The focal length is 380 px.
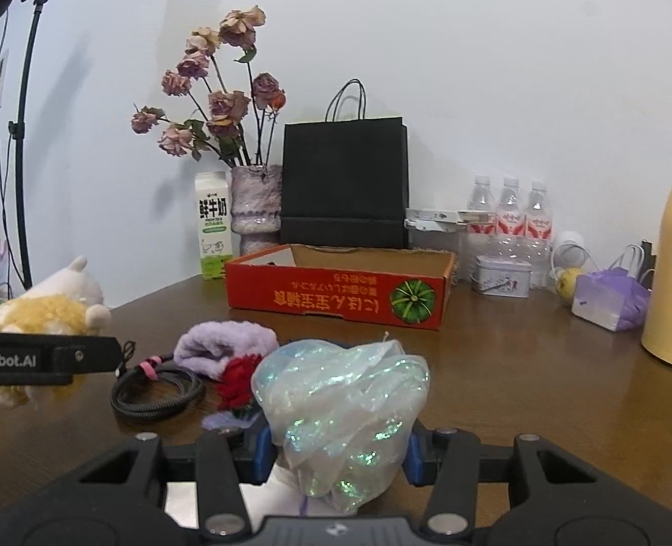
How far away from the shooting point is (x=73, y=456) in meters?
0.208

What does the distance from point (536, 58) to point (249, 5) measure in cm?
71.5

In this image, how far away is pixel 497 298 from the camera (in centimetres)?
62.9

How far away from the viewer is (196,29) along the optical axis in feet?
2.045

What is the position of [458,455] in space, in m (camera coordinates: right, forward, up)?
(0.029, 0.077, -0.041)

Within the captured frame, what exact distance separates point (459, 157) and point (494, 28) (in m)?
0.331

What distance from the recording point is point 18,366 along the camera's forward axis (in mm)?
100

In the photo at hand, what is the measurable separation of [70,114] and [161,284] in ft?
2.538

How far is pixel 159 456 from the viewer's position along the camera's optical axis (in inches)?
2.99

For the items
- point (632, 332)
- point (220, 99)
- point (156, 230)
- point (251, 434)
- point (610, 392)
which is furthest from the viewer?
point (156, 230)

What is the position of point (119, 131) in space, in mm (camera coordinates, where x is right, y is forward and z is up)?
(-668, 990, 464)

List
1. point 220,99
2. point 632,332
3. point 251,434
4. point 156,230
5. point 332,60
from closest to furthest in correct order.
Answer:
point 251,434, point 632,332, point 220,99, point 332,60, point 156,230

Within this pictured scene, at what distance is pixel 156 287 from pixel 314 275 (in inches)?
29.11

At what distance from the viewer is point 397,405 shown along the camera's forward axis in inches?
4.00

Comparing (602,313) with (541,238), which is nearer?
(602,313)

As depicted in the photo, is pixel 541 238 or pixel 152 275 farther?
pixel 152 275

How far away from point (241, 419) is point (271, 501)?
99 millimetres

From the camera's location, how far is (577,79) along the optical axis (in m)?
0.630

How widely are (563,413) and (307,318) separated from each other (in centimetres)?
34.9

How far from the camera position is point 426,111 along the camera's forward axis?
751mm

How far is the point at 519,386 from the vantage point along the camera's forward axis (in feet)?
1.045

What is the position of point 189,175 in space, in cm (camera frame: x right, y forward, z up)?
(-38.9, 94.6, 27.0)

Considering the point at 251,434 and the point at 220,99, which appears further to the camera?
the point at 220,99
